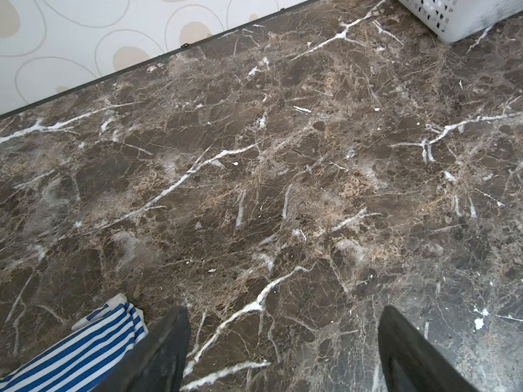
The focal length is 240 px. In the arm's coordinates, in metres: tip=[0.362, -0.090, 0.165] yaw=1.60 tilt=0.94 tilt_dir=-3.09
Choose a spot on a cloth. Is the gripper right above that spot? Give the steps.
Cloth: at (66, 371)
Going straight down, the gripper lands at: (288, 314)
Gap right in the image ≈ -0.183 m
Gap up in the image ≈ -0.040 m
Image right, in the arm's axes = (cos(yaw), sin(yaw)) = (cos(1.60), sin(1.60)) = (-0.029, 1.000)
Image up, in the arm's axes = (-sin(yaw), cos(yaw)) = (-1.000, -0.029)
Move = gap right × image right + gap up × image up = -0.183 × (-0.029, 1.000) + (-0.040) × (-1.000, -0.029) = (0.045, -0.182) m
New position = tip + move = (0.362, -0.090) + (0.045, -0.182) = (0.407, -0.272) m
Length of the move = √(0.045² + (-0.182)²) = 0.187 m
Lined up (within 0.02 m)? 0.187 ≥ 0.02, so no
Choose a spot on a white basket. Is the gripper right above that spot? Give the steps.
White basket: at (458, 1)
Going straight down, the gripper lands at: (288, 314)
Gap right in the image ≈ 0.232 m
Gap up in the image ≈ 0.349 m
Image right, in the arm's axes = (cos(yaw), sin(yaw)) = (cos(1.60), sin(1.60)) = (-0.029, 1.000)
Image up, in the arm's axes = (-sin(yaw), cos(yaw)) = (-1.000, -0.029)
Move = gap right × image right + gap up × image up = 0.232 × (-0.029, 1.000) + 0.349 × (-1.000, -0.029) = (-0.356, 0.222) m
New position = tip + move = (0.362, -0.090) + (-0.356, 0.222) = (0.006, 0.132) m
Length of the move = √((-0.356)² + 0.222²) = 0.420 m
Lined up (within 0.02 m)? 0.420 ≥ 0.02, so no
